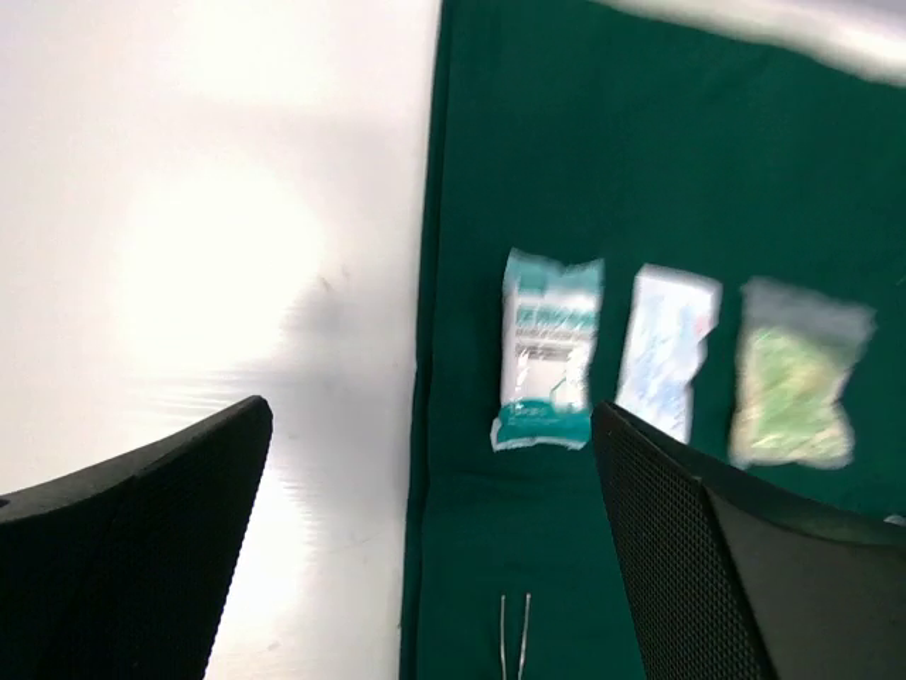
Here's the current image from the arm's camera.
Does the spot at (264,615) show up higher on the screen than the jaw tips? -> no
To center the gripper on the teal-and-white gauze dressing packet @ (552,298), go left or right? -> right
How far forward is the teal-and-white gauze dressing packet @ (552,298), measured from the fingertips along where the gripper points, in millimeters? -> around 125 mm
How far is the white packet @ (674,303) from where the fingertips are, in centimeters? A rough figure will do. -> around 23 cm
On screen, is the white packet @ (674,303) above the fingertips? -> yes
